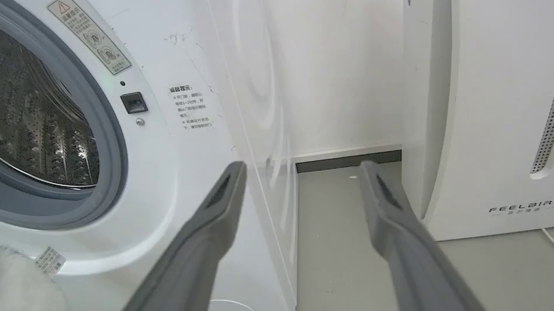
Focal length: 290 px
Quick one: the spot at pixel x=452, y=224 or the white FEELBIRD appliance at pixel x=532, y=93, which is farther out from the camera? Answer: the spot at pixel x=452, y=224
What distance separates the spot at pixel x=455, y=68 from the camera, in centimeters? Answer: 40.3 centimeters
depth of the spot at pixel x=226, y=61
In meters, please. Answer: 0.319 meters
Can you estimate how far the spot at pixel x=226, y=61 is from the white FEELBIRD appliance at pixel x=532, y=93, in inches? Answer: 17.8 inches
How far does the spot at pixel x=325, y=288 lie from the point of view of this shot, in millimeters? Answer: 603 millimeters
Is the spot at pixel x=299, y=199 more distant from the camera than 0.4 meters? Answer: yes
